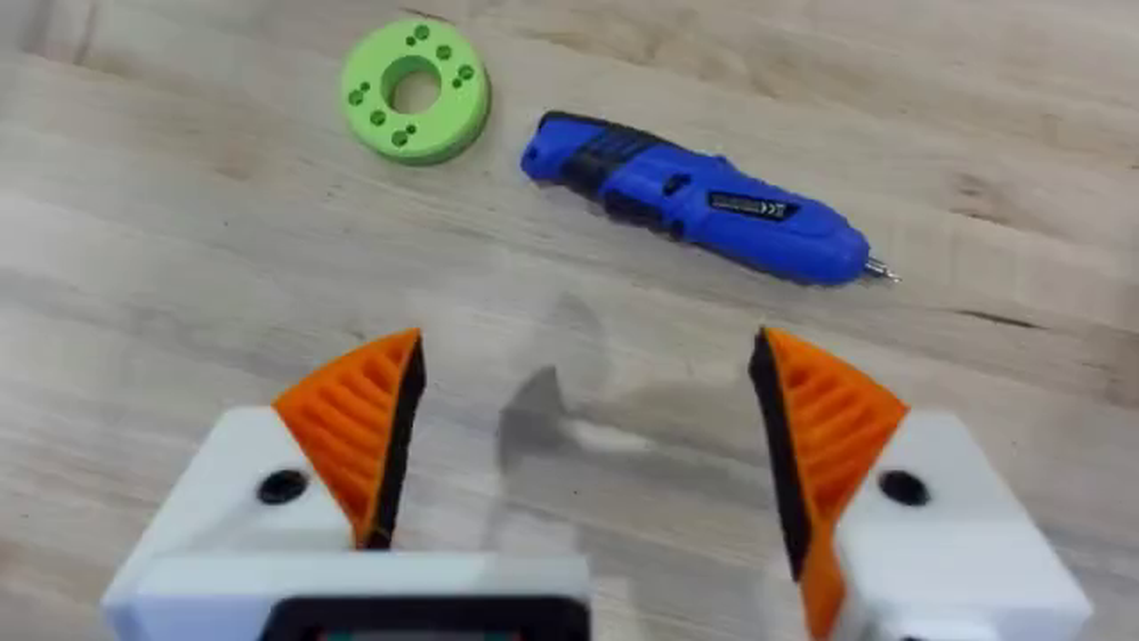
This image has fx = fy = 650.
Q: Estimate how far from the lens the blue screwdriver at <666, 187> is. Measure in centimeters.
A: The depth is 36.4 centimeters.
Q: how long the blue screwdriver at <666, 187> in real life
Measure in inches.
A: around 9.0 inches
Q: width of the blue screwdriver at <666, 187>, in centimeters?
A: 4.9 centimeters or so.
